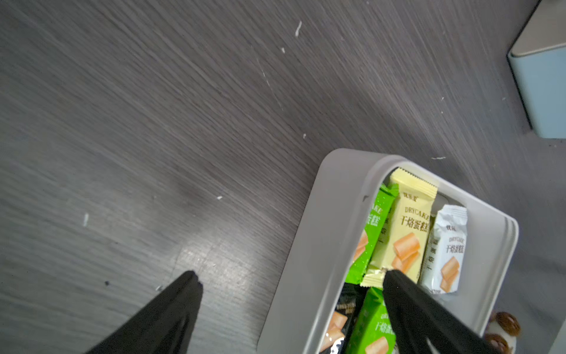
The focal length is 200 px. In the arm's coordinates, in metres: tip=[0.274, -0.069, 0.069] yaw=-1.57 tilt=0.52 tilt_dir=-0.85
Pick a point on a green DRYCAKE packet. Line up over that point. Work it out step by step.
Green DRYCAKE packet: pixel (372, 339)
Spot straight below the gripper: (255, 235)
Offset right in the image ~ 0.082 m
Offset up in the image ~ -0.079 m
Image right, in the arm's axes = (cos(yaw), sin(yaw)) = (cos(-1.57), sin(-1.57)) = (0.001, -1.000)
Image up, in the arm's axes = (-sin(yaw), cos(yaw)) = (1.000, 0.001)
Move = offset right * image right + offset up * image up = 0.082 * (0.001, -1.000) + (-0.079) * (1.000, 0.001) = (-0.079, -0.082) m
New position = tip + move = (0.274, -0.069) + (-0.079, -0.082) = (0.195, -0.151) m
Length of the move = sqrt((-0.079)**2 + (-0.082)**2) = 0.114 m
Lined up before the move (within 0.02 m)? 0.114 >= 0.02, so no
